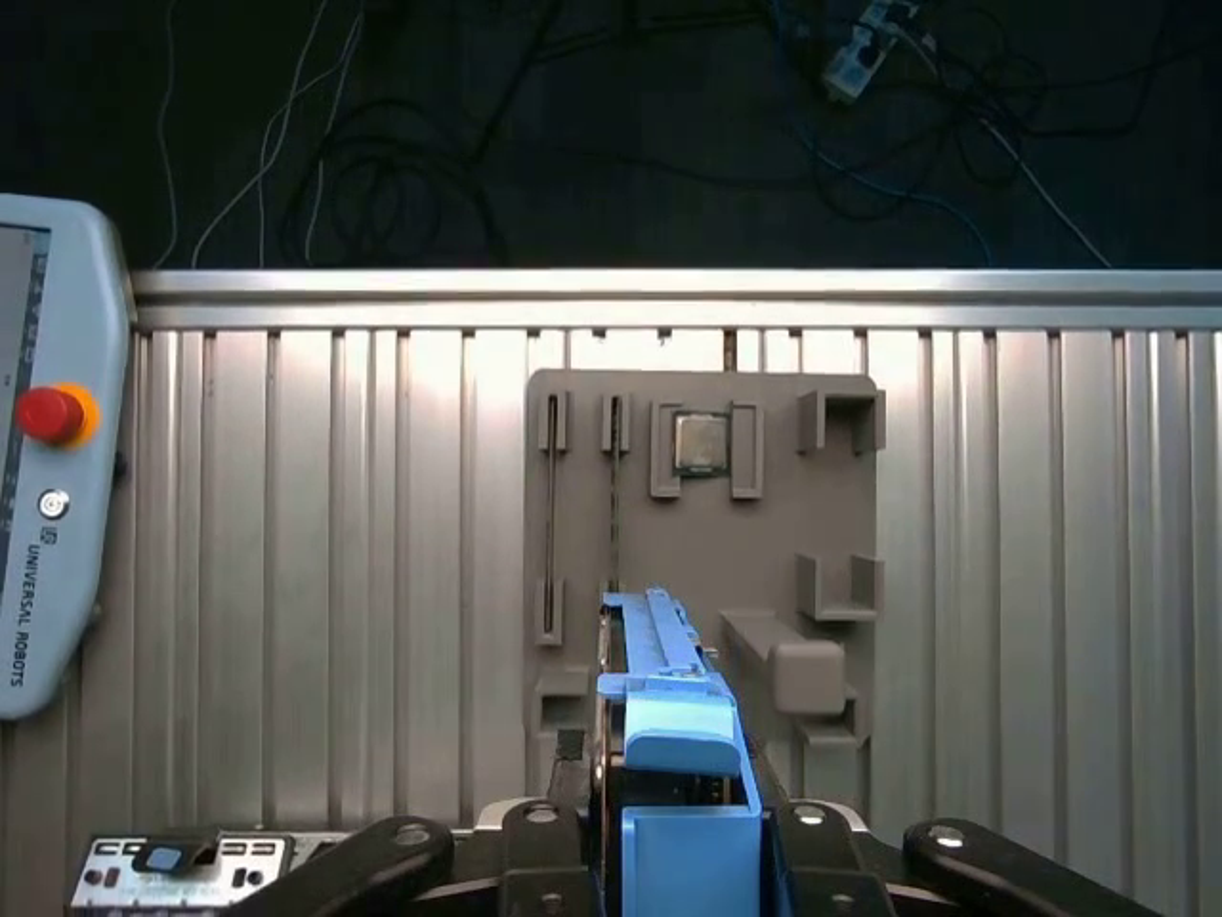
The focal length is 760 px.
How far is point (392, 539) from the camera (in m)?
0.455
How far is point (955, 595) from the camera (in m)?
0.453
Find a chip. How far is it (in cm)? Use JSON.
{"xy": [699, 444], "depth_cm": 43.9}
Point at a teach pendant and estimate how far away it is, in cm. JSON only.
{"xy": [39, 537], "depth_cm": 41.9}
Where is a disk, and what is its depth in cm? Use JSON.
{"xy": [673, 723], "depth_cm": 11.8}
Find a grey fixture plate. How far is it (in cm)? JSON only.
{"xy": [573, 497], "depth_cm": 44.6}
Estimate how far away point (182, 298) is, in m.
0.462
